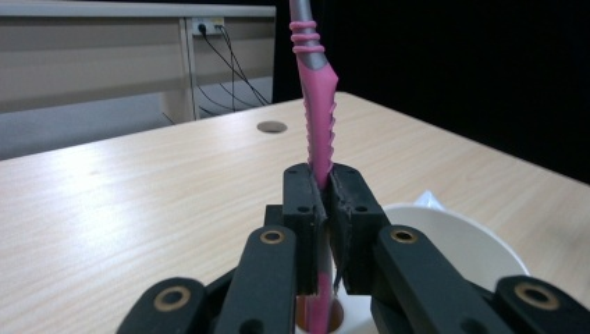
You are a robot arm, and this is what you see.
Given the point at (59, 164) and the point at (46, 78), return the one closer to the camera.
A) the point at (59, 164)
B) the point at (46, 78)
-> A) the point at (59, 164)
Given the point at (32, 298) and the point at (242, 46), return the one closer to the camera.
A) the point at (32, 298)
B) the point at (242, 46)
-> A) the point at (32, 298)
Given the point at (64, 50) and the point at (395, 317), return the one closer to the camera.
A) the point at (64, 50)
B) the point at (395, 317)
-> B) the point at (395, 317)
i need the depth for the point at (68, 270)
A) 22.6 cm
B) 12.9 cm
-> A) 22.6 cm
How far is the point at (32, 298) from the point at (242, 46)?
A) 81.7 cm
B) 161.6 cm
-> B) 161.6 cm
Roughly how far is the point at (46, 78) from the point at (59, 164) in the actual scene?
A) 198.6 cm
B) 115.2 cm
C) 66.8 cm
-> B) 115.2 cm
Please determine how far apart the point at (64, 50) and the point at (68, 270) are.
A) 89.9 cm
B) 61.5 cm
C) 42.0 cm
D) 131.5 cm
-> D) 131.5 cm
